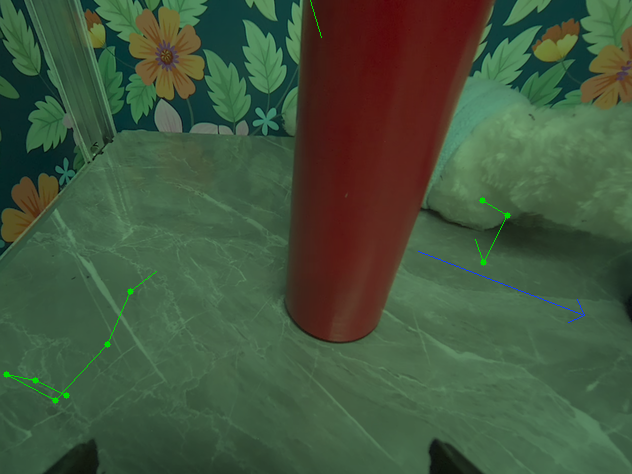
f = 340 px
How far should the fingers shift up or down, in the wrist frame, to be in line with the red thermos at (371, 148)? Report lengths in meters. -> 0.068 m up
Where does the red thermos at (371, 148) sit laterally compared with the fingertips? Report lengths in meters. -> 0.038 m right
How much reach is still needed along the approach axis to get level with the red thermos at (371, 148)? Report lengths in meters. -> 0.071 m
